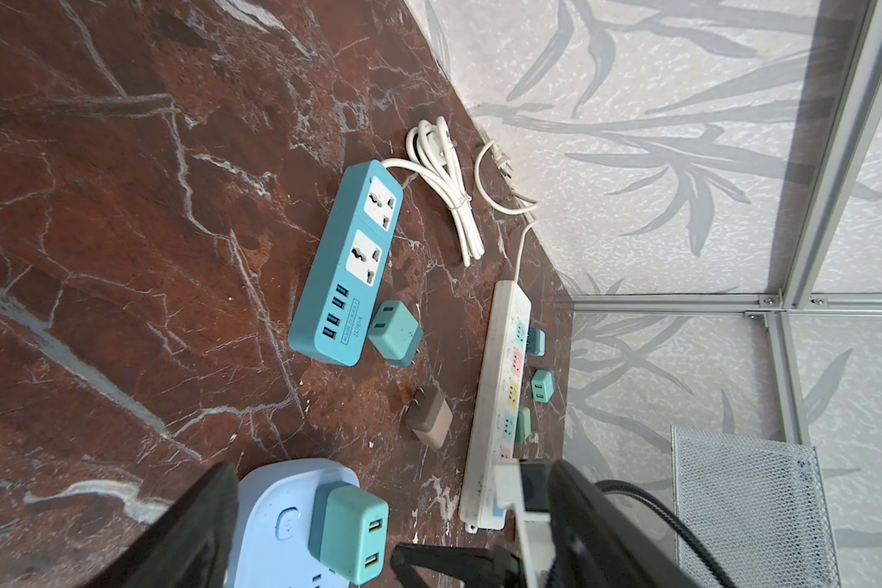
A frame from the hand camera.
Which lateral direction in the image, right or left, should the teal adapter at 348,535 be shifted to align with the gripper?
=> right
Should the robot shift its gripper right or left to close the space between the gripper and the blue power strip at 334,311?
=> left
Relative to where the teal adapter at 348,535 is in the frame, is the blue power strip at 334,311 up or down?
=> up
